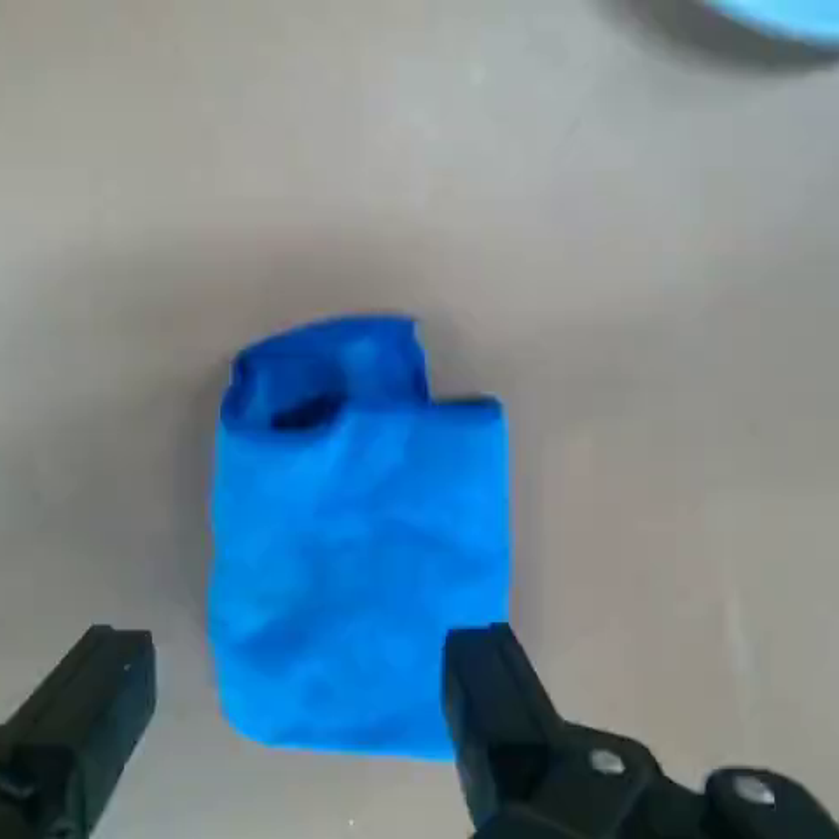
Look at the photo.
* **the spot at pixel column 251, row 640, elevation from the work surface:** 3.7 centimeters
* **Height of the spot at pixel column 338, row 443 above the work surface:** 3.8 centimeters
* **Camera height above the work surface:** 24.3 centimeters
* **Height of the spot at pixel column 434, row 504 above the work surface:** 3.5 centimeters
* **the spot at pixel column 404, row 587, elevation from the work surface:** 3.6 centimeters
